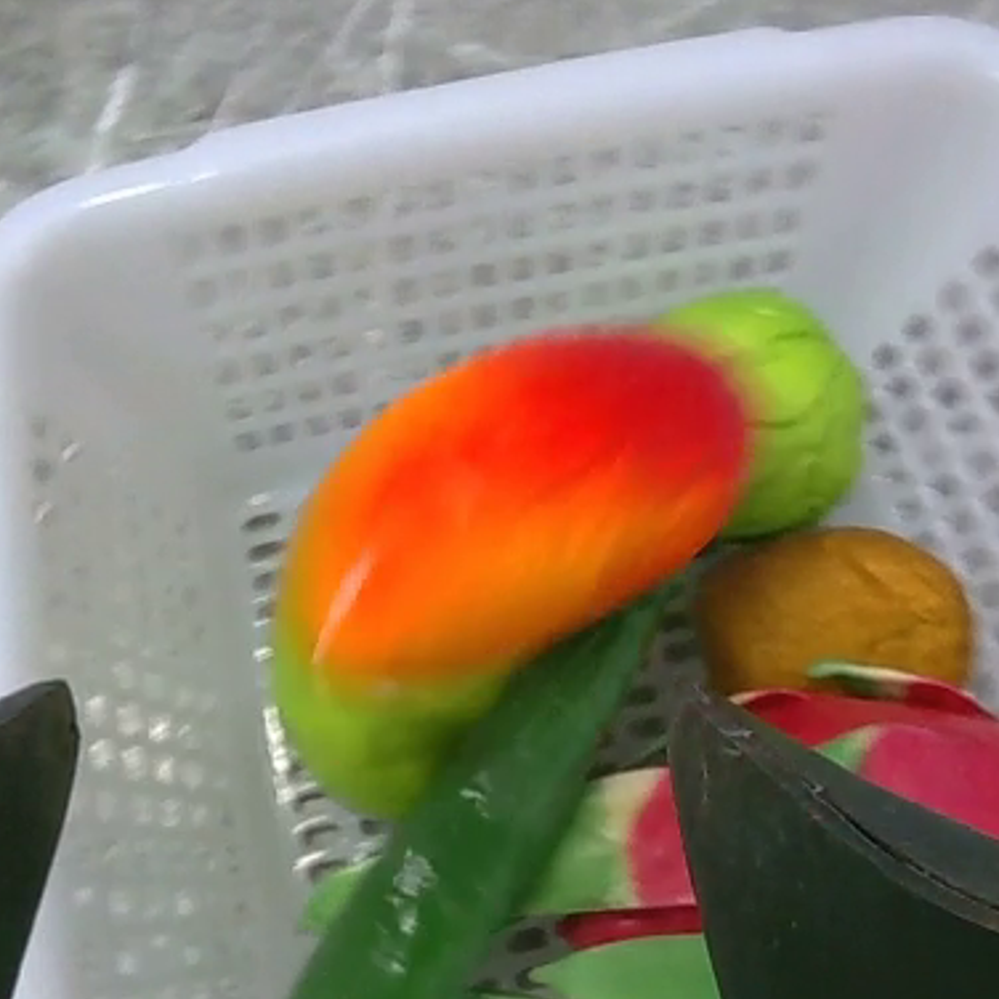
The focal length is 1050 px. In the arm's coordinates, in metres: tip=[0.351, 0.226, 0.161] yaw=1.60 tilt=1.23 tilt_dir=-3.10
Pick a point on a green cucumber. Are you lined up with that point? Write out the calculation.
Green cucumber: pixel (397, 960)
Spot straight below the gripper: (402, 802)
Gap right in the image ≈ 0.000 m
Gap up in the image ≈ -0.032 m
Image right, in the arm's axes = (cos(yaw), sin(yaw)) = (cos(1.60), sin(1.60)) = (-0.029, 1.000)
Image up, in the arm's axes = (-sin(yaw), cos(yaw)) = (-1.000, -0.029)
Move = gap right * image right + gap up * image up = 0.000 * (-0.029, 1.000) + (-0.032) * (-1.000, -0.029) = (0.032, 0.001) m
New position = tip + move = (0.351, 0.226) + (0.032, 0.001) = (0.383, 0.227) m
Distance to move = sqrt(0.032^2 + 0.001^2) = 0.032 m
Lined up (within 0.02 m)? 0.032 >= 0.02, so no
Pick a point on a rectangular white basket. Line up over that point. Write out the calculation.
Rectangular white basket: pixel (179, 325)
Spot straight below the gripper: (402, 802)
Gap right in the image ≈ -0.057 m
Gap up in the image ≈ 0.119 m
Image right, in the arm's axes = (cos(yaw), sin(yaw)) = (cos(1.60), sin(1.60)) = (-0.029, 1.000)
Image up, in the arm's axes = (-sin(yaw), cos(yaw)) = (-1.000, -0.029)
Move = gap right * image right + gap up * image up = -0.057 * (-0.029, 1.000) + 0.119 * (-1.000, -0.029) = (-0.117, -0.060) m
New position = tip + move = (0.351, 0.226) + (-0.117, -0.060) = (0.234, 0.166) m
Distance to move = sqrt((-0.117)^2 + (-0.060)^2) = 0.131 m
Lined up before the move (within 0.02 m)? 0.131 >= 0.02, so no
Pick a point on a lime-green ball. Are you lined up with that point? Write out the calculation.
Lime-green ball: pixel (803, 391)
Spot straight below the gripper: (402, 802)
Gap right in the image ≈ 0.097 m
Gap up in the image ≈ 0.098 m
Image right, in the arm's axes = (cos(yaw), sin(yaw)) = (cos(1.60), sin(1.60)) = (-0.029, 1.000)
Image up, in the arm's axes = (-sin(yaw), cos(yaw)) = (-1.000, -0.029)
Move = gap right * image right + gap up * image up = 0.097 * (-0.029, 1.000) + 0.098 * (-1.000, -0.029) = (-0.101, 0.094) m
New position = tip + move = (0.351, 0.226) + (-0.101, 0.094) = (0.250, 0.320) m
Distance to move = sqrt((-0.101)^2 + 0.094^2) = 0.138 m
Lined up (within 0.02 m)? 0.138 >= 0.02, so no
